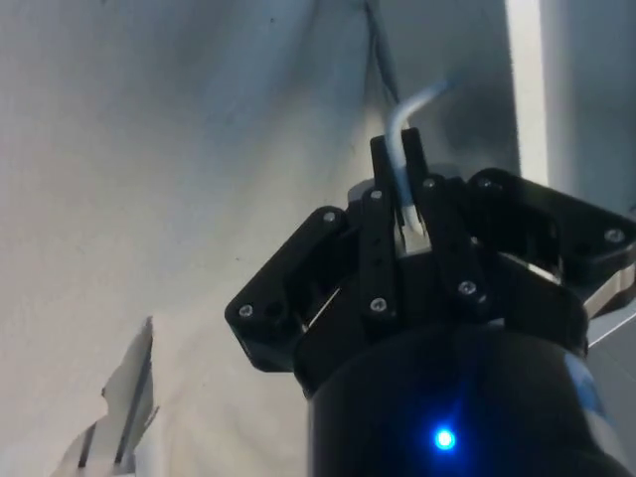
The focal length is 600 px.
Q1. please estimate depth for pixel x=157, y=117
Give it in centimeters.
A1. 48.8 cm.

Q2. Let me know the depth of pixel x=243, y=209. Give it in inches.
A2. 22.6 in.

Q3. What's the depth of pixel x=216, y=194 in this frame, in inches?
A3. 21.7 in.

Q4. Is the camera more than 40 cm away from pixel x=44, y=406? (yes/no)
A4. Yes.

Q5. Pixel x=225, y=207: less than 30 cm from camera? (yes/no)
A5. No.

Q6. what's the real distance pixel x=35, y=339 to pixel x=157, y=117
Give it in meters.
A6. 0.240 m.

